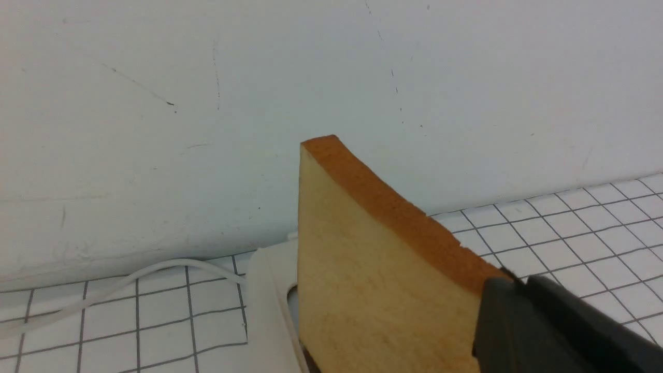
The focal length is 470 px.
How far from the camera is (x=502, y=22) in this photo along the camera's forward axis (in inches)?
16.92

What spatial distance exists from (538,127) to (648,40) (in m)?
0.14

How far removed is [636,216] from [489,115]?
0.904 feet

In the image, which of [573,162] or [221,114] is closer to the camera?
[221,114]

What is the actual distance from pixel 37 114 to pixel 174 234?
0.17 meters

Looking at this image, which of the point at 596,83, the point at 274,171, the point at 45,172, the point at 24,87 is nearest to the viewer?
the point at 24,87

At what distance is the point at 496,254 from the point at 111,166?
0.41m

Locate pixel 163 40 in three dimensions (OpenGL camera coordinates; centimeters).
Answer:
(-12.8, 11.3, -35.1)

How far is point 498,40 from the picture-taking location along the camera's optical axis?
0.44 metres

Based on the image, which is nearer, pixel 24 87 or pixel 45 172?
pixel 24 87

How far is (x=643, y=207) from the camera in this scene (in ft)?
2.05

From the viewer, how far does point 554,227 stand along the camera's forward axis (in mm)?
585

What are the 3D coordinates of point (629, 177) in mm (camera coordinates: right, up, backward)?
(420, 21, -670)

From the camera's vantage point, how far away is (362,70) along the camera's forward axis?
42.0 centimetres

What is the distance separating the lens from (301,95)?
417 millimetres

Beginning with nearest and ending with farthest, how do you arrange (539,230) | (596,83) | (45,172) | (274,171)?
(45,172)
(274,171)
(596,83)
(539,230)

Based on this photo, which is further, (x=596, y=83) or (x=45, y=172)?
(x=596, y=83)

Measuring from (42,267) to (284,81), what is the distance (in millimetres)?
300

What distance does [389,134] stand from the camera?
1.573 ft

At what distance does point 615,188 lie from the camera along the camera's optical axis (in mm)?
653

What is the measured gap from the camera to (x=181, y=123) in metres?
0.40

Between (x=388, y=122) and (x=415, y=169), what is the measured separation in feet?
0.26

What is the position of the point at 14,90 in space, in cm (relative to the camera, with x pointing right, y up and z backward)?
(-23.4, 7.5, -34.4)
